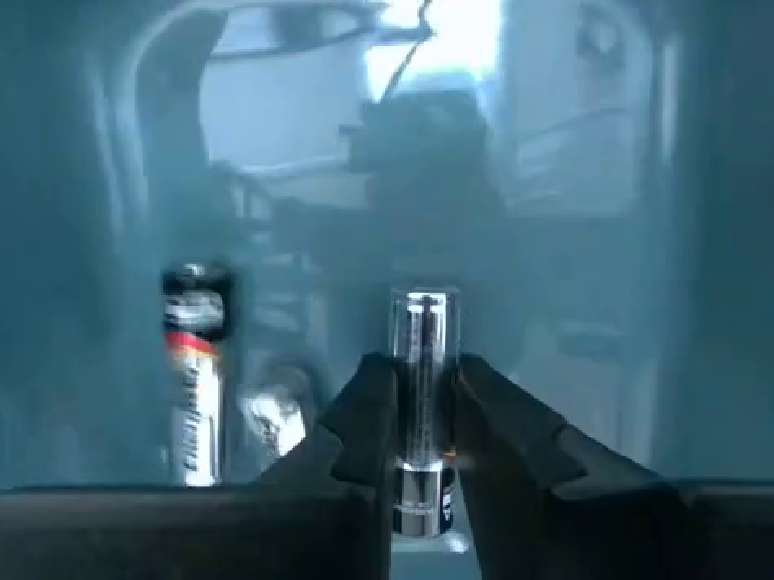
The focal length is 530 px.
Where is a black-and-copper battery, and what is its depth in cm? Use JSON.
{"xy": [424, 308], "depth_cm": 9.4}
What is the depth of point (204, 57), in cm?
10.9
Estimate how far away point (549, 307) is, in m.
0.118
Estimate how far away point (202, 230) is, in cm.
12.2
